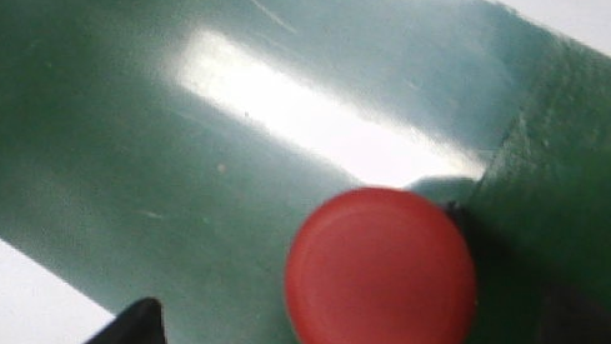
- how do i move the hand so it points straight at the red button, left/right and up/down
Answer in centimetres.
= right 0.4, up 0.4
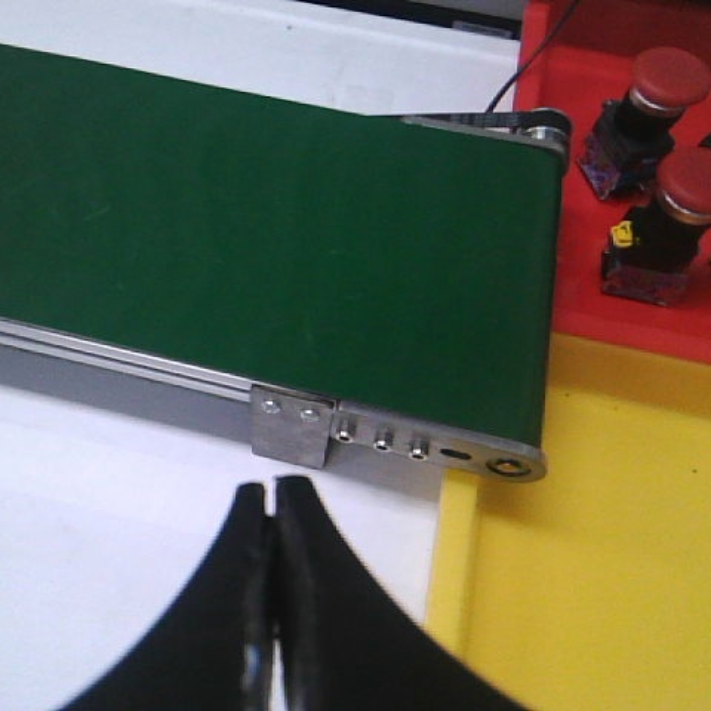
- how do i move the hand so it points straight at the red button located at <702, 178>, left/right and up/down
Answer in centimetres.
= right 18.6, up 2.3
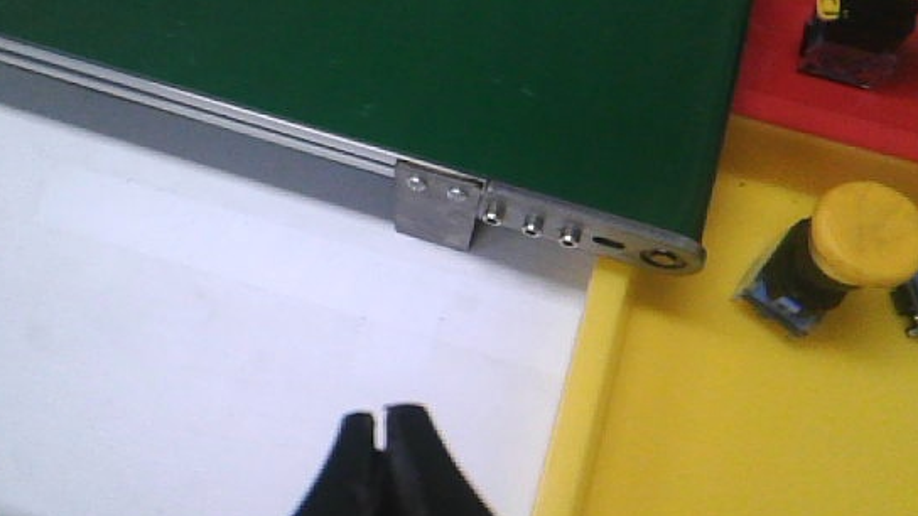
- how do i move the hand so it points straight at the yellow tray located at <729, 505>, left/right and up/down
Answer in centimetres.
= right 13.2, down 13.5
